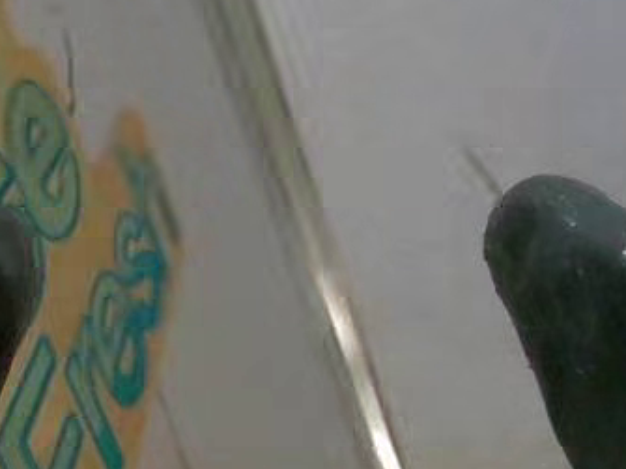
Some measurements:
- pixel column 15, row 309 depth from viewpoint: 4 in
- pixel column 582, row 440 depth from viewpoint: 3 in
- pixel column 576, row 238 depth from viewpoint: 3 in
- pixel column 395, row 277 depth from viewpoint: 22 in
